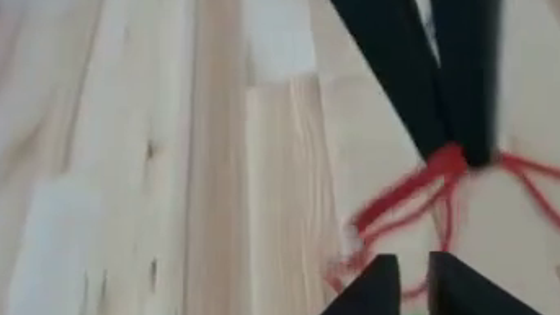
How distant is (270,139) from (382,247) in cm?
9.4

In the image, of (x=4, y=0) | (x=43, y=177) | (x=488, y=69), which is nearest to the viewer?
(x=488, y=69)

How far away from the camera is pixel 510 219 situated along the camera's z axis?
0.218 m

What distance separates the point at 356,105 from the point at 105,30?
0.215 metres

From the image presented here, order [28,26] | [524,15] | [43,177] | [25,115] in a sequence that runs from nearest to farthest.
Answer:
1. [524,15]
2. [43,177]
3. [25,115]
4. [28,26]

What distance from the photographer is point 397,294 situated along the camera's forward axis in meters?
0.084

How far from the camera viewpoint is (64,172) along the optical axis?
33.6cm

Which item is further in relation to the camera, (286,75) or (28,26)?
(28,26)

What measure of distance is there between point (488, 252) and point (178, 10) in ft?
0.920

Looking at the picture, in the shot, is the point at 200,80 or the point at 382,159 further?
the point at 200,80

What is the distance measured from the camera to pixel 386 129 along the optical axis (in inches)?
10.66

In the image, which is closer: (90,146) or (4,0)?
(90,146)

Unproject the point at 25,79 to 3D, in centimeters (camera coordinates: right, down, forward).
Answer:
(-17.5, -5.4, 40.7)

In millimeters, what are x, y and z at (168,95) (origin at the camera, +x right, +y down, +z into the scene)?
(-66, -38, 344)

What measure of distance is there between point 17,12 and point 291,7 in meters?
0.243

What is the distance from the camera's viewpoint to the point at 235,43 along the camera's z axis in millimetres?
353

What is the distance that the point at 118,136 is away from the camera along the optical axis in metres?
0.338

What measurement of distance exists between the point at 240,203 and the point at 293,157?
3.6cm

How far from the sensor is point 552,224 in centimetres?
21.0

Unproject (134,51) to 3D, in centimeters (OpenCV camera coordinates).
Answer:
(-9.6, -7.2, 38.4)

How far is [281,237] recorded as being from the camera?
0.255 m

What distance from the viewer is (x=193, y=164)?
303 mm

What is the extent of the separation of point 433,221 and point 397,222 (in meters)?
0.016
